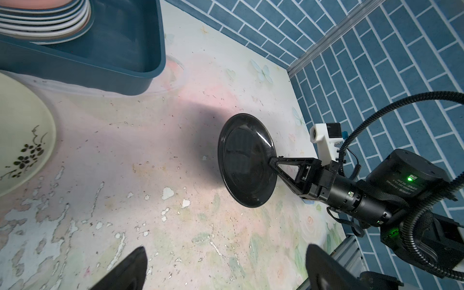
Which way — right or left — should the gripper move to back off from the black plate seen at column 245, row 145? Left.
Which lateral direction in the image, right or left, should the dark teal plastic bin seen at column 115, row 59 be shifted to align with the gripper? Right.
If the robot picked up the black plate seen at column 245, row 145 and carried it over to the dark teal plastic bin seen at column 115, row 59, would it move up or down in the image? Up.
